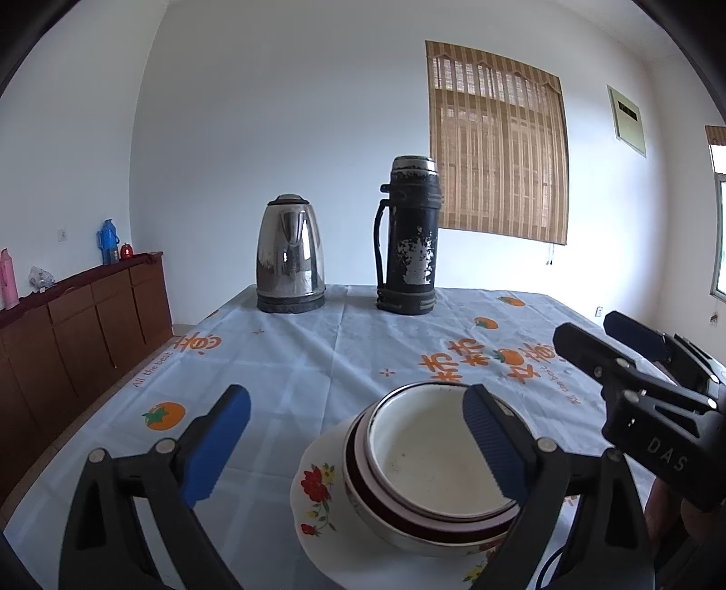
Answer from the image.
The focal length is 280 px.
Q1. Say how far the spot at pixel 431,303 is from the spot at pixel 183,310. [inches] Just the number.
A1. 89.0

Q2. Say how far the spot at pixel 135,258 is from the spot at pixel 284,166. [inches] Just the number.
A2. 53.5

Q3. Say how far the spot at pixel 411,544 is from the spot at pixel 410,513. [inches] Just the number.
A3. 0.7

